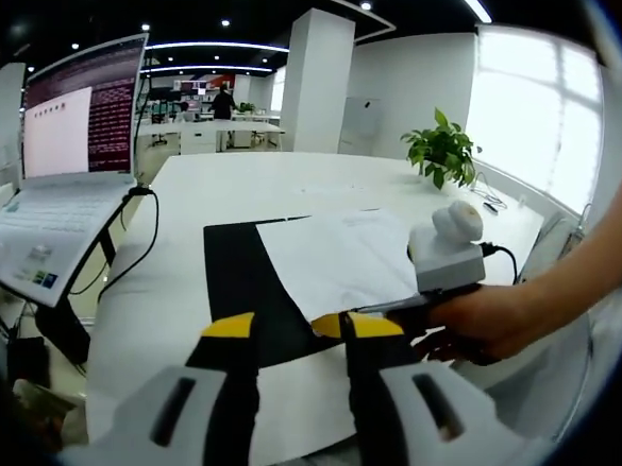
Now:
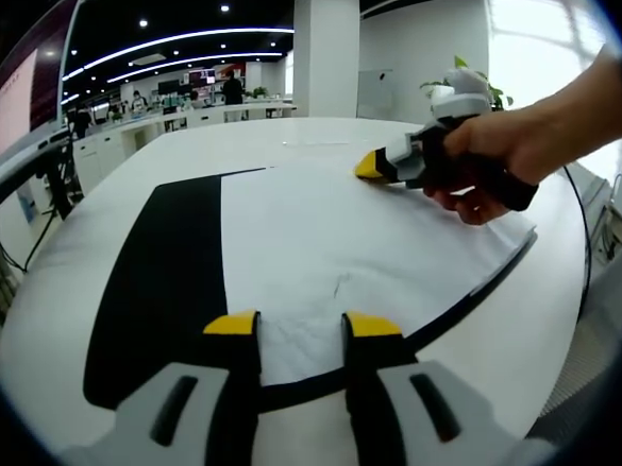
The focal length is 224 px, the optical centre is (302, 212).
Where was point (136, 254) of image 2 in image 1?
[222, 284]
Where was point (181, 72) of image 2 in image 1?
[172, 78]
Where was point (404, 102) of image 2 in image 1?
[387, 131]
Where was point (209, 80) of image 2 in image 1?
[201, 91]
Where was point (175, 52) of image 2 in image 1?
[170, 58]
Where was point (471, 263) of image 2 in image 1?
[411, 290]
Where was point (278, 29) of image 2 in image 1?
[272, 47]
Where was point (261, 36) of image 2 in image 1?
[254, 52]
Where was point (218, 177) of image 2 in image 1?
[253, 225]
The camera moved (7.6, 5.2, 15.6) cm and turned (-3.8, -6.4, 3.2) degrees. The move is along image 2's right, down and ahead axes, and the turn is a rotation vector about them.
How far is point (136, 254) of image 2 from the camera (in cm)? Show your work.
Match in image 1: (222, 284)
Lens distortion: too large to triangulate
Estimated depth ≈ 16.4 cm
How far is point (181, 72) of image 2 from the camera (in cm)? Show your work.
Match in image 1: (172, 78)
Lens distortion: too large to triangulate
Estimated depth ≈ 496.4 cm
